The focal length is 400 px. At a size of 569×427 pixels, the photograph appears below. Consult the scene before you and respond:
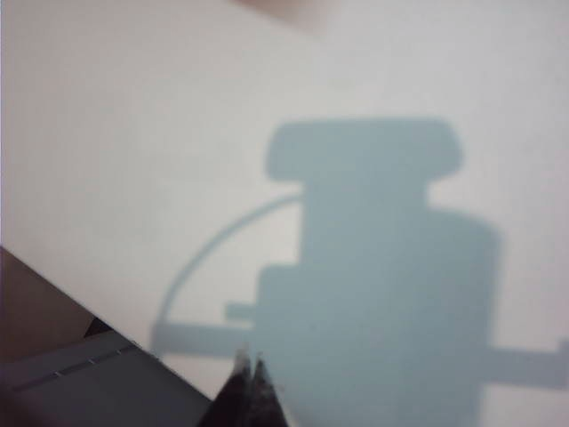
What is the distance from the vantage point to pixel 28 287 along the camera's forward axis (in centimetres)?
112.1

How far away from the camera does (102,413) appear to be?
1.600ft

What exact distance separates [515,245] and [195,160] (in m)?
0.149

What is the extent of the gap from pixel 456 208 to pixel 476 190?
11 mm

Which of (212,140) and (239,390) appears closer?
(239,390)

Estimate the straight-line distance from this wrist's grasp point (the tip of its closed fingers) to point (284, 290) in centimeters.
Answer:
9.4

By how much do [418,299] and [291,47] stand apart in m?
0.129

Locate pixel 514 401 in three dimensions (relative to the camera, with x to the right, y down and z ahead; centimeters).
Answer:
(9.4, 7.9, 16.9)

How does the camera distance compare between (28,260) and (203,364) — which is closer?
(203,364)

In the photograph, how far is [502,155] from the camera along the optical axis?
17.1cm

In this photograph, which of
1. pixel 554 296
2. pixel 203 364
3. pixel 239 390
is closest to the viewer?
pixel 239 390

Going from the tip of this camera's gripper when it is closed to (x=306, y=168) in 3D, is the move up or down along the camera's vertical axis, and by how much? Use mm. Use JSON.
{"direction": "up", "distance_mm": 58}

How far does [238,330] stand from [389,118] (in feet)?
0.397

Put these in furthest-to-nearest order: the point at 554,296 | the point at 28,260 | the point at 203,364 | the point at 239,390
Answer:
the point at 28,260, the point at 203,364, the point at 554,296, the point at 239,390

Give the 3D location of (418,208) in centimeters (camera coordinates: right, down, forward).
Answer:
(5.7, -0.2, 17.8)

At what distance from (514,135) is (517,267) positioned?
55 mm

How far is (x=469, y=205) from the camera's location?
0.174 metres

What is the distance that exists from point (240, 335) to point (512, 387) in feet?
0.394

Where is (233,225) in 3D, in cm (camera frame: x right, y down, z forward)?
(-2.7, 0.6, 19.5)

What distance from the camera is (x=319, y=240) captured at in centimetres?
18.7

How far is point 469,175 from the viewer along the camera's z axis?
0.570 feet

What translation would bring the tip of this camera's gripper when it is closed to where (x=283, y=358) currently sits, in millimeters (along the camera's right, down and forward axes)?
(6, 32, 94)

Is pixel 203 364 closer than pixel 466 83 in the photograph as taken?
No

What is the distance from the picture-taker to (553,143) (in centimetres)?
16.7

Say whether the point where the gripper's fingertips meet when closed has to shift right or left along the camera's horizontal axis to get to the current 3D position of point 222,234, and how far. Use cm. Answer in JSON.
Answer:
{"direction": "left", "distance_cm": 2.4}

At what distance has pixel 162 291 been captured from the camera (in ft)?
0.665

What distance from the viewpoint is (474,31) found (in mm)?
174
